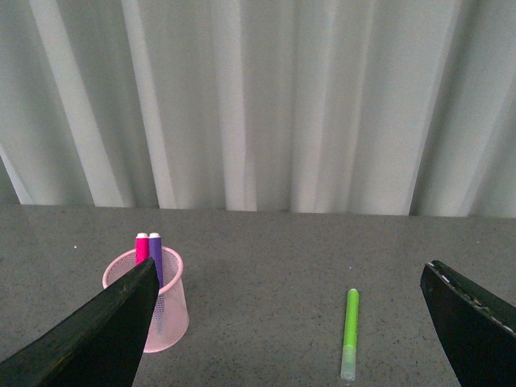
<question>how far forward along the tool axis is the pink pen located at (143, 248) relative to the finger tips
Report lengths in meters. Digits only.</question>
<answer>0.222</answer>
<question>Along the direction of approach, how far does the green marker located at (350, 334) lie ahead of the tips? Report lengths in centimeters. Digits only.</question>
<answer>17.9</answer>
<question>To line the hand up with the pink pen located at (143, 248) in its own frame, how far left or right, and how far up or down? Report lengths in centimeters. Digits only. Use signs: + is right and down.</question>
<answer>[-14.5, 17.3]</answer>
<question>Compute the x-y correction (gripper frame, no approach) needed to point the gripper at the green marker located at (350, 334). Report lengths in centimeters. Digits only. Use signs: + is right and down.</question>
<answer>[10.4, 27.1]</answer>
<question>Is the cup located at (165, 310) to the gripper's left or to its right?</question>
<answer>left</answer>
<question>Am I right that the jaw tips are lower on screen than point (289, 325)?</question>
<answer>No</answer>
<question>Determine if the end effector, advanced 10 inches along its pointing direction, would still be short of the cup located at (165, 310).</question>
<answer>No</answer>
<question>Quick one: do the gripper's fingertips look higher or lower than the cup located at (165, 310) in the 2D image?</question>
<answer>Higher</answer>
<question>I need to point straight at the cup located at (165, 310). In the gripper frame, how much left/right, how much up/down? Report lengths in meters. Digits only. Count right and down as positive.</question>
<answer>[-0.111, 0.218]</answer>
